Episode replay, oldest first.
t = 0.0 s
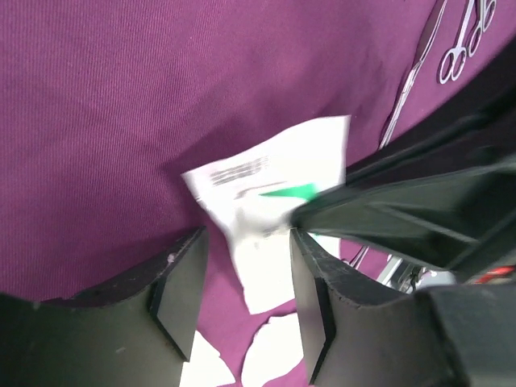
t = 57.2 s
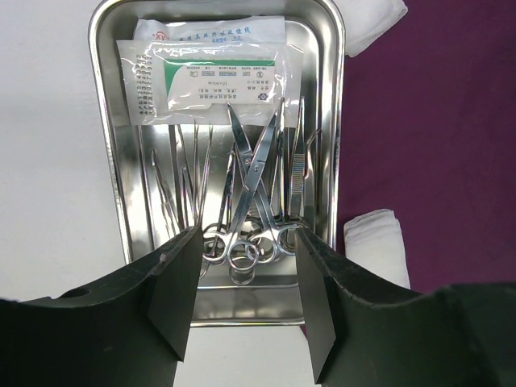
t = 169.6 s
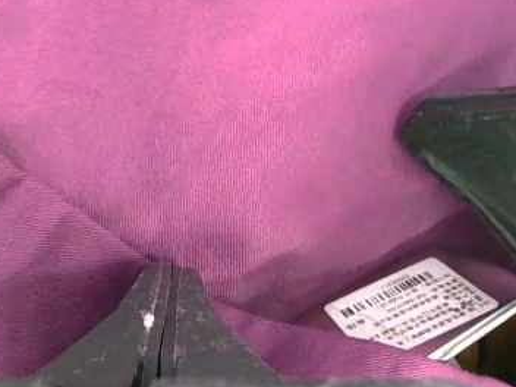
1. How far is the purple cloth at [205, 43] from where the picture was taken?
Estimated at 133 millimetres.
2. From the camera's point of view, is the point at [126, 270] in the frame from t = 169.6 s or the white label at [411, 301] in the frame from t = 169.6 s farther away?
The white label at [411, 301] in the frame from t = 169.6 s is the farther one.
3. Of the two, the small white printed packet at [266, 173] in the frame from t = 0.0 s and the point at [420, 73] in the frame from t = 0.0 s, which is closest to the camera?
The small white printed packet at [266, 173] in the frame from t = 0.0 s is in front.
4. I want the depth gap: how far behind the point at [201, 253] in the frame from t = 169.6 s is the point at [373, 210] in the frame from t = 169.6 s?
Close to 27 millimetres.
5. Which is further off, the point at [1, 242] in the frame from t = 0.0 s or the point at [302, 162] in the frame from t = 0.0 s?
The point at [302, 162] in the frame from t = 0.0 s is the more distant one.
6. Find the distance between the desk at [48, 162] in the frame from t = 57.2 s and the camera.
Roughly 260 millimetres.
